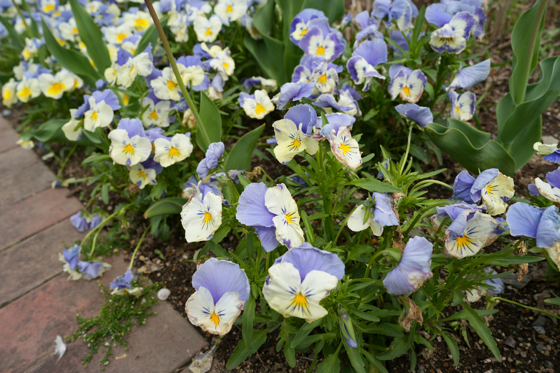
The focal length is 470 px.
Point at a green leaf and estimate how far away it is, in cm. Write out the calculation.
Location: (471, 147)
Opposite edges: (426, 126), (514, 168)
Apparent span = sqrt((514 - 426)^2 + (168 - 126)^2) = 98 px
Actual span ≈ 10.4 cm
Distance from the camera = focal length * actual span / apparent span = 470 * 10.4 / 98 = 49.9 cm
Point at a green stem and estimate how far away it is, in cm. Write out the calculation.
Location: (407, 150)
Opposite edges: (401, 174), (412, 125)
Apparent span = sqrt((412 - 401)^2 + (174 - 125)^2) = 50 px
Actual span ≈ 4.5 cm
Distance from the camera = focal length * actual span / apparent span = 470 * 4.5 / 50 = 42.3 cm
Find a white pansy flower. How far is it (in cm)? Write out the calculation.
Location: (284, 216)
Opposite edges: (275, 187), (295, 246)
Apparent span = sqrt((295 - 275)^2 + (246 - 187)^2) = 62 px
Actual span ≈ 4.7 cm
Distance from the camera = focal length * actual span / apparent span = 470 * 4.7 / 62 = 35.6 cm
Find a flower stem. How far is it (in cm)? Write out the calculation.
Location: (138, 246)
Opposite edges: (128, 268), (149, 223)
Apparent span = sqrt((149 - 128)^2 + (268 - 223)^2) = 50 px
Actual span ≈ 5.7 cm
Distance from the camera = focal length * actual span / apparent span = 470 * 5.7 / 50 = 53.6 cm
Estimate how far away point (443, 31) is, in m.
0.509
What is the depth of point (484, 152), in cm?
49.8
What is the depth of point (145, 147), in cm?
50.7
